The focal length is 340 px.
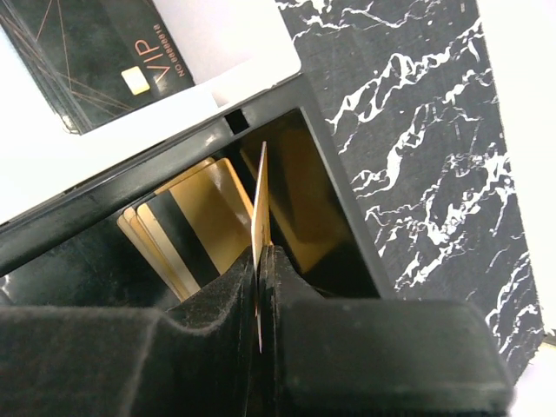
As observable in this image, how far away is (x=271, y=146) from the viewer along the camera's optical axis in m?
0.154

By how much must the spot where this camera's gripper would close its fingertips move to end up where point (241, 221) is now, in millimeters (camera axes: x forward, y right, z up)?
(39, -13, 11)

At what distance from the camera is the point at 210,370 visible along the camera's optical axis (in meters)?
0.058

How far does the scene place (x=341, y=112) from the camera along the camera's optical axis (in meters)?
0.237

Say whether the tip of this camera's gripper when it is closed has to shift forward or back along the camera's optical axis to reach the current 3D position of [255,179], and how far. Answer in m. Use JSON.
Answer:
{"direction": "forward", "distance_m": 0.039}

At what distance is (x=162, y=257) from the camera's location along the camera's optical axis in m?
0.170

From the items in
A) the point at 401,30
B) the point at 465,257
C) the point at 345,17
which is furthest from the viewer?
the point at 465,257

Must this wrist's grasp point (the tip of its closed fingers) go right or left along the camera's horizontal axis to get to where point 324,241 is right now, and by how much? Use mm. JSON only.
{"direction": "right", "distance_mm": 30}

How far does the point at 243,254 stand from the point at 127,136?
5.7cm

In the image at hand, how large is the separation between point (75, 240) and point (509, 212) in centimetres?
40.8

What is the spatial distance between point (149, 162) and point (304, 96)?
0.196 ft

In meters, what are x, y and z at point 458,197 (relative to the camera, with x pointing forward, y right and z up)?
(0.316, 0.167, 0.013)

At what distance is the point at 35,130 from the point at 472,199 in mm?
346

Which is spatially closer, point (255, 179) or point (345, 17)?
point (255, 179)

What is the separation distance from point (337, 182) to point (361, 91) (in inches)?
5.48

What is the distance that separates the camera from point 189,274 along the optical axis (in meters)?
0.176

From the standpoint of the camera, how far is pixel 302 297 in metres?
0.085

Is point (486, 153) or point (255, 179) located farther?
point (486, 153)

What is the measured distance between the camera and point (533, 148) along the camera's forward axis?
1.195 feet

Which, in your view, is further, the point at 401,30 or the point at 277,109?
the point at 401,30

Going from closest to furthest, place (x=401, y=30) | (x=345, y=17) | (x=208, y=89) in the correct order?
(x=208, y=89) < (x=345, y=17) < (x=401, y=30)

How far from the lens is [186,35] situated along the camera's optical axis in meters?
0.150

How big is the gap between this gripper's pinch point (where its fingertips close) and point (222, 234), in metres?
0.041

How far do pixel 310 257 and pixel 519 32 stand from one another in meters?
0.323

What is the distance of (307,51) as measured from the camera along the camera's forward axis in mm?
220

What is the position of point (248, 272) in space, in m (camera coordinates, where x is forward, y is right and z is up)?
(0.110, -0.010, -0.019)

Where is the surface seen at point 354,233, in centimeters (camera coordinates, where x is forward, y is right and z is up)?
(14.3, 3.2, -0.9)
